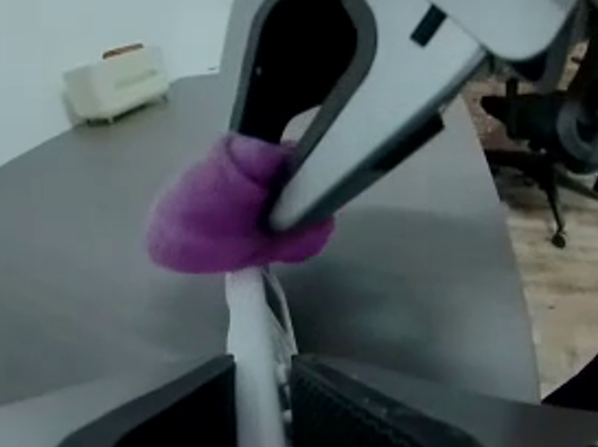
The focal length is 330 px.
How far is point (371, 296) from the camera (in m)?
0.176
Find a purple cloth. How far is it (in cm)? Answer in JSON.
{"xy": [220, 211], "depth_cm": 11.7}
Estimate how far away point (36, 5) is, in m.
0.574
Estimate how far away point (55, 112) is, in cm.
66.2
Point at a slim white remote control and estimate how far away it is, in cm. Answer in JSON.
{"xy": [257, 399], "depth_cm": 8.2}
